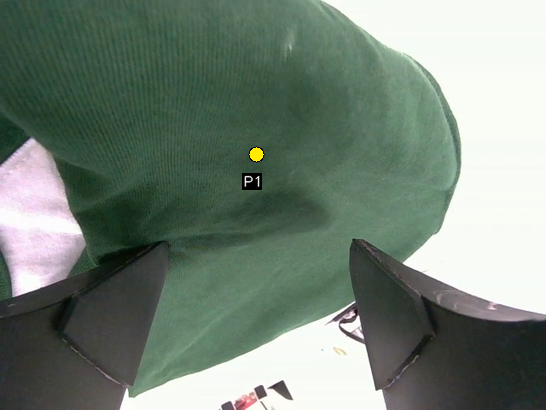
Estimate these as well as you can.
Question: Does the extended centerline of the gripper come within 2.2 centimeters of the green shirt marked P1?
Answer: No

